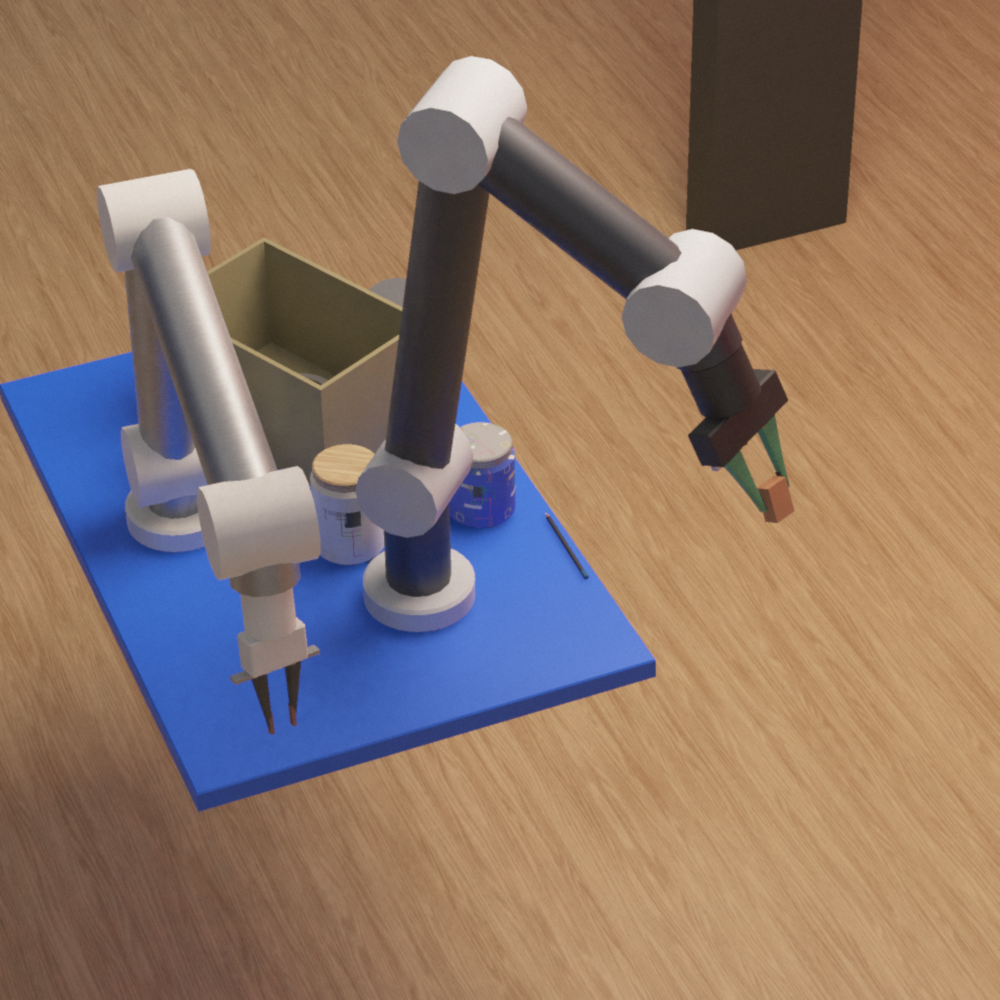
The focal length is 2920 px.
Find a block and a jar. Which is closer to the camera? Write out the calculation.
Block: pixel (776, 499), depth: about 330.1 cm
Jar: pixel (486, 479), depth: about 367.2 cm
Compare the depths: 330.1 < 367.2
Closer to the camera: block
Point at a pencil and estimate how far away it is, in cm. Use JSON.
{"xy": [567, 547], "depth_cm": 368.5}
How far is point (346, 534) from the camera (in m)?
3.636
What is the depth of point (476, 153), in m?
3.111
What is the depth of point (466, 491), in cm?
368.8
